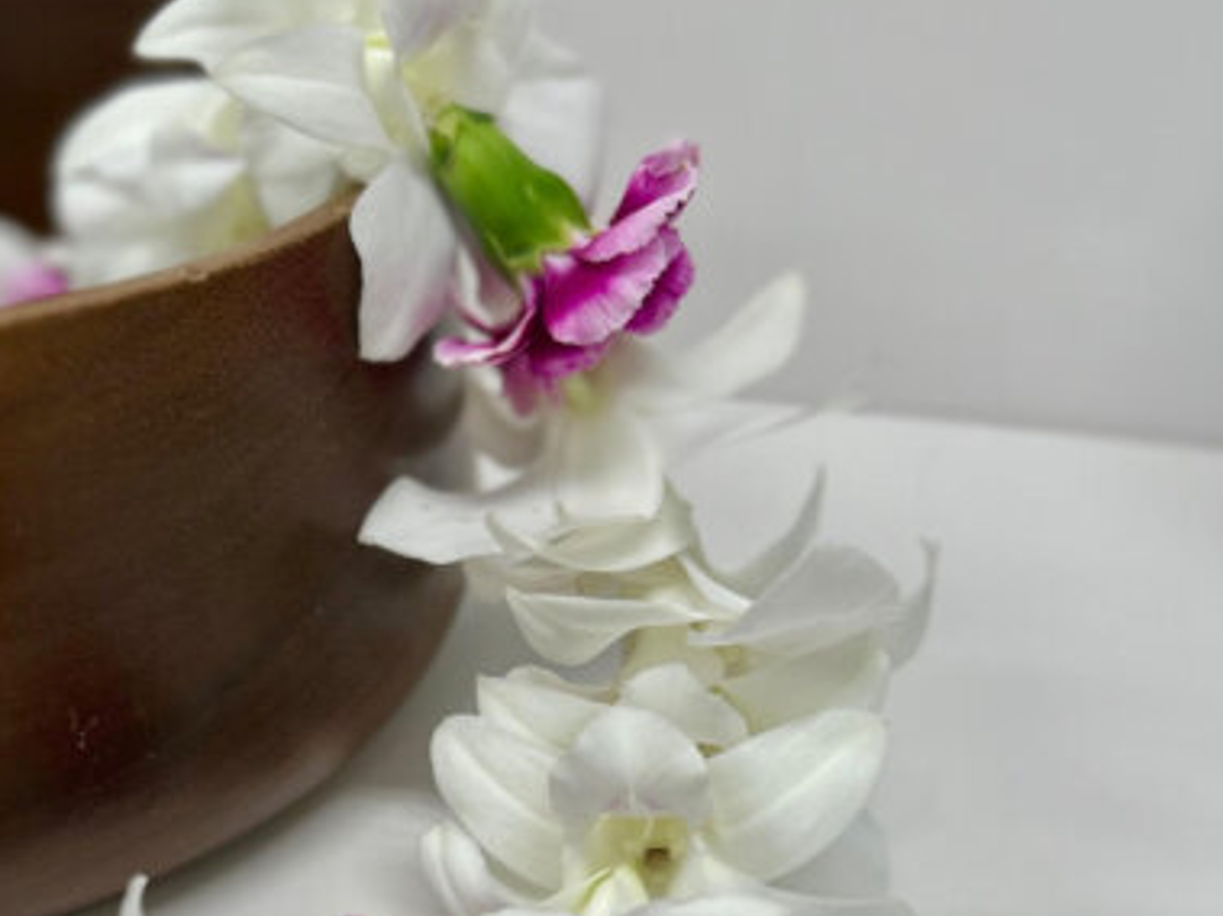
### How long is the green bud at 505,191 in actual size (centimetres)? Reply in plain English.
The estimated length of the green bud at 505,191 is 2 cm.

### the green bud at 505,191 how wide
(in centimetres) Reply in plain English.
Measured across, the green bud at 505,191 comes to 1 cm.

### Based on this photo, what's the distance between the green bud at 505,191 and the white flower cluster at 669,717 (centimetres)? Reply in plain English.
The segment joining the green bud at 505,191 and the white flower cluster at 669,717 has a length of 7 cm.

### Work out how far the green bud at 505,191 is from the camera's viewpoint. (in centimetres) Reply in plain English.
The green bud at 505,191 sits 52 cm from the camera.

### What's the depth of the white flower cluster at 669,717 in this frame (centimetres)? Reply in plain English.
The distance between the lens and the white flower cluster at 669,717 is 51 cm.

